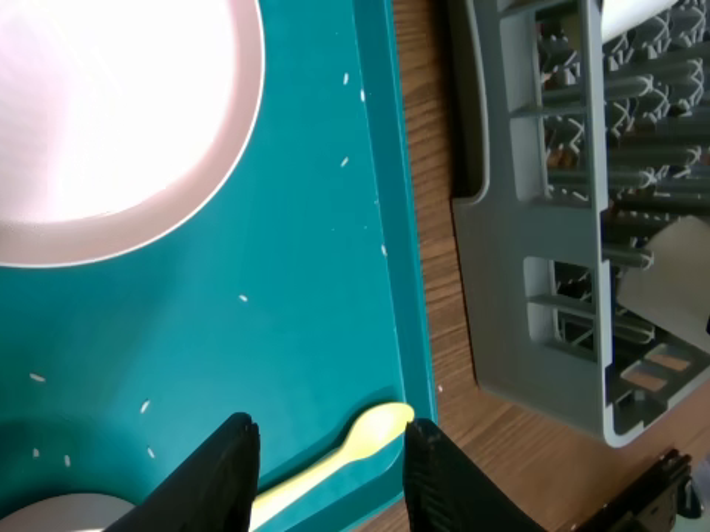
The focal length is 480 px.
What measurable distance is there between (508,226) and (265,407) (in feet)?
0.61

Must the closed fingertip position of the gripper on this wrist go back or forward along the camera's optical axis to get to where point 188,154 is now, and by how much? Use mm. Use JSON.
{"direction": "forward", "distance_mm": 136}

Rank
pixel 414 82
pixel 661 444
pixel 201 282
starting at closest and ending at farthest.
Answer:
1. pixel 201 282
2. pixel 414 82
3. pixel 661 444

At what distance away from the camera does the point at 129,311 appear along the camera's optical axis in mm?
233

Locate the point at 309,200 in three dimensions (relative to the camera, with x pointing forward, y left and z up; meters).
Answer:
(0.274, 0.026, 0.038)

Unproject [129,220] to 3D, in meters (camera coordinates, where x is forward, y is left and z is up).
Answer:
(0.217, 0.104, 0.021)

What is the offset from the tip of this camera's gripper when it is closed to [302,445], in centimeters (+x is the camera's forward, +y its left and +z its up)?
(20.9, 2.8, -8.0)

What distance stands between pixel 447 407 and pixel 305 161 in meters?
0.22

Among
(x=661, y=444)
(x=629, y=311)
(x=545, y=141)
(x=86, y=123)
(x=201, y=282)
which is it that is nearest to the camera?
(x=86, y=123)

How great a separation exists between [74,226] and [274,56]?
0.427 ft

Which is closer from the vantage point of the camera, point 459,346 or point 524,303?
point 524,303

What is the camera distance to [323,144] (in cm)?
27.2

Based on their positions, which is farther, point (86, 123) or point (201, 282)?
point (201, 282)

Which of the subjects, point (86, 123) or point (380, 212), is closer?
point (86, 123)

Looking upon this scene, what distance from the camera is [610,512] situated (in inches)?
20.63

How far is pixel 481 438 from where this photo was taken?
0.40m

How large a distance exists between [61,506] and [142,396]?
6.0 centimetres

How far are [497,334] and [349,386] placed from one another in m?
0.11

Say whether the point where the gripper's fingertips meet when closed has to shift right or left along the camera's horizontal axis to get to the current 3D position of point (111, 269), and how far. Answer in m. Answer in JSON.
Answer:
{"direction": "left", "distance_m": 0.111}

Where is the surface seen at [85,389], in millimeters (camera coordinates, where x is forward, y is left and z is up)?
(228, 132, -61)

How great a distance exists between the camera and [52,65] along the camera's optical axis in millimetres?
196

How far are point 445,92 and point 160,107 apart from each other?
0.596 ft

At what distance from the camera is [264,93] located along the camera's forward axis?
24.9 centimetres

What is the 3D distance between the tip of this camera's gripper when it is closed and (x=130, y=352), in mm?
178

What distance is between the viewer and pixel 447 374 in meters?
0.37

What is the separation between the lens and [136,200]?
0.727 ft

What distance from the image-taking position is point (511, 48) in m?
0.26
